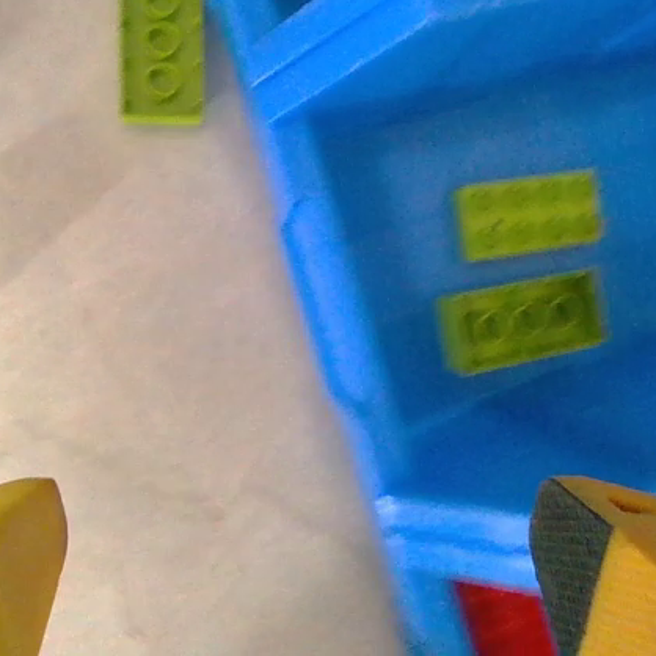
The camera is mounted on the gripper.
> Of the two upright gridlines in a rule-of-thirds overlay, which one, left or right, is closer to the blue tray at (x=496, y=40)? Return JSON.
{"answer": "right"}
> Nudging the lime-green brick at (x=548, y=212) sideways with fingers on its left side in the camera's view: away from the gripper or toward the gripper? Return JSON.
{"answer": "away from the gripper"}
